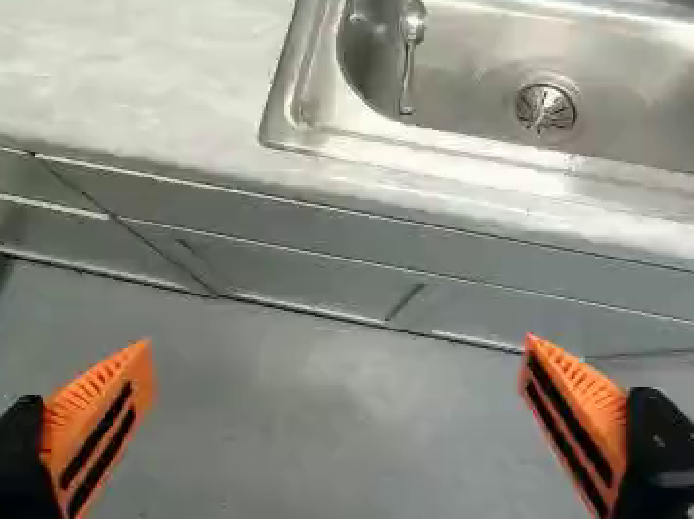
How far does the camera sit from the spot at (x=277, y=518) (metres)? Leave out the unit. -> 1.005
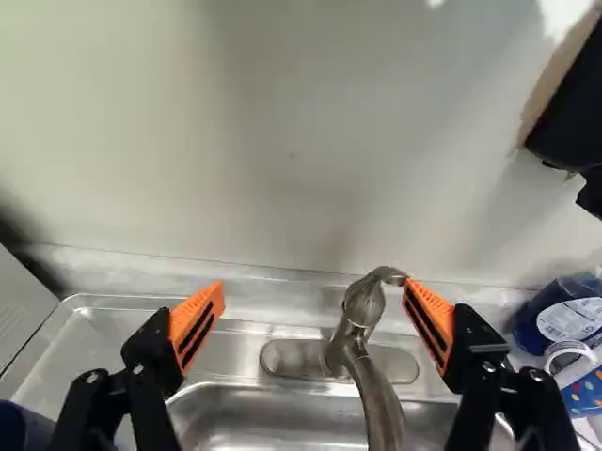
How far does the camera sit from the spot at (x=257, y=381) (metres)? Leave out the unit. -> 0.346
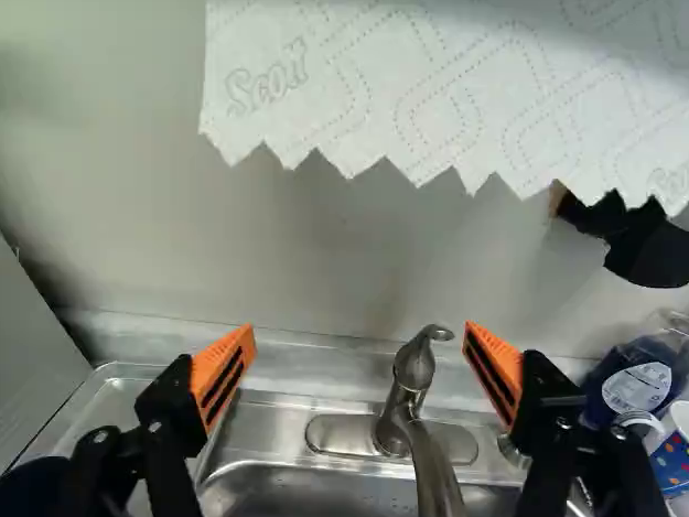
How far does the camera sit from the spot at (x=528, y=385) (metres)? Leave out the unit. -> 0.109
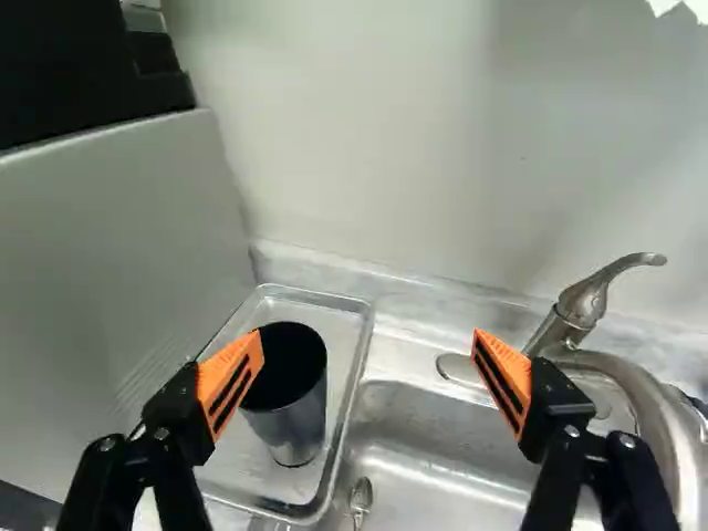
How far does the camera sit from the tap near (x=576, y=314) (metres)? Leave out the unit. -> 0.307
